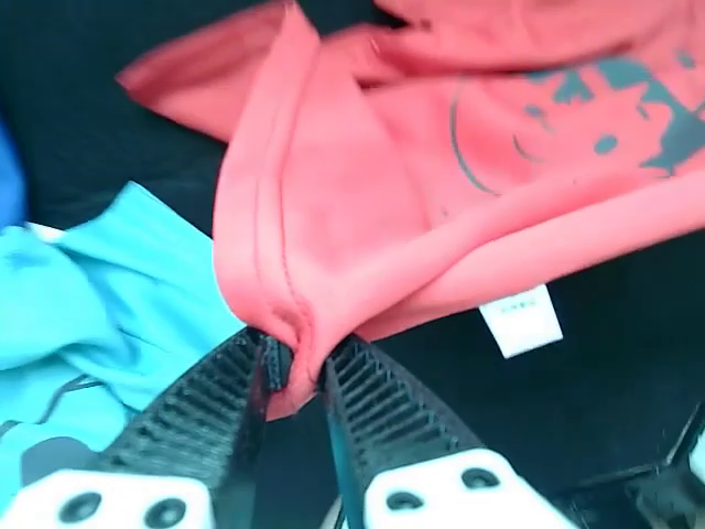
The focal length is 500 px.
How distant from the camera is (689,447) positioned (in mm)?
273

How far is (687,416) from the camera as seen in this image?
0.889ft

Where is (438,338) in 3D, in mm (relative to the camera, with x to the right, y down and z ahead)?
(54, 45, 276)

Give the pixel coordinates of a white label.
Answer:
(520, 322)

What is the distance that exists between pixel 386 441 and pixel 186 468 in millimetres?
33

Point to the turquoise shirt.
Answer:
(77, 310)

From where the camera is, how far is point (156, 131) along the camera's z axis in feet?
0.883

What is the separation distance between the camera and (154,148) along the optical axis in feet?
0.887

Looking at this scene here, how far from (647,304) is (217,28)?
26.2cm

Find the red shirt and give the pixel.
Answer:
(364,198)

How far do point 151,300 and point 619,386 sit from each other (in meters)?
0.258

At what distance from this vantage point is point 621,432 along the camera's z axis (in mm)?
275

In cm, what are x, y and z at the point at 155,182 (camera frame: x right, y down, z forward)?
(-10.0, -4.1, 27.3)

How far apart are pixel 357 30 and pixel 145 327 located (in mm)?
191

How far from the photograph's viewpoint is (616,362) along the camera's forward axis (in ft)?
0.886

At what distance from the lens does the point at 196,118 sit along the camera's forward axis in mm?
257

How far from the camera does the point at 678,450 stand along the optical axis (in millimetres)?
274

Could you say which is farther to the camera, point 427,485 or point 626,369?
point 626,369

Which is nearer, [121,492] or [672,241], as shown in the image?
[121,492]
